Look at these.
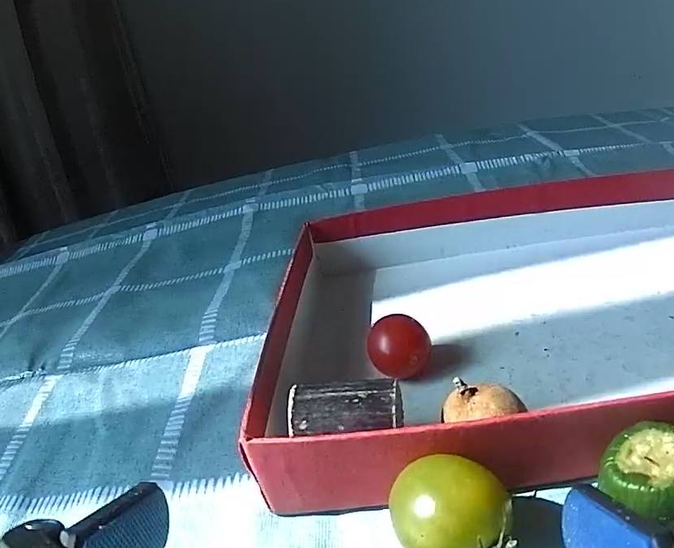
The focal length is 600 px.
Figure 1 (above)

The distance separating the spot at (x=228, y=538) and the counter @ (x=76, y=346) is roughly 0.199 meters.
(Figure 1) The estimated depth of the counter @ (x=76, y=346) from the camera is 0.335 meters.
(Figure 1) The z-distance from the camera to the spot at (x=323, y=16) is 1.109 meters.
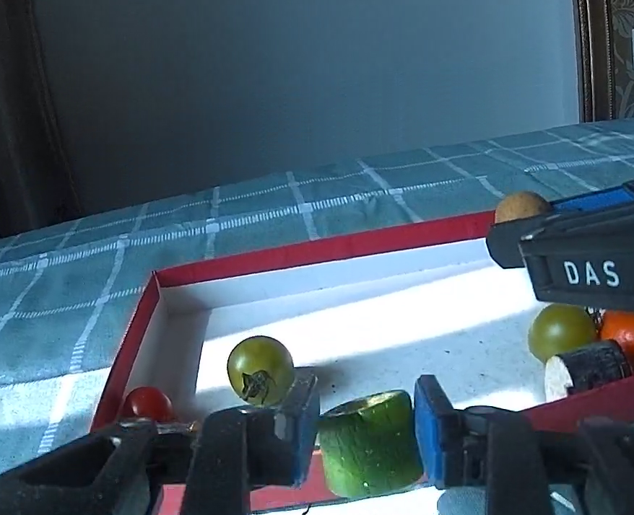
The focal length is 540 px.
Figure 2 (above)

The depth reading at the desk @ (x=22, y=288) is 0.448 meters.
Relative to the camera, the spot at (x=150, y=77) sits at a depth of 1.153 meters.
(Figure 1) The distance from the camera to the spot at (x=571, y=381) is 0.216 meters.
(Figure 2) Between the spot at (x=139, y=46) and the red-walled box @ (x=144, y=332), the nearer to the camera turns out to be the red-walled box @ (x=144, y=332).
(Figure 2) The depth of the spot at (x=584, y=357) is 0.203 meters.
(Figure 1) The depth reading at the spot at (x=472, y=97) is 1.112 meters.
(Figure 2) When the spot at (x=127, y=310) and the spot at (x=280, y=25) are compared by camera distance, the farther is the spot at (x=280, y=25).
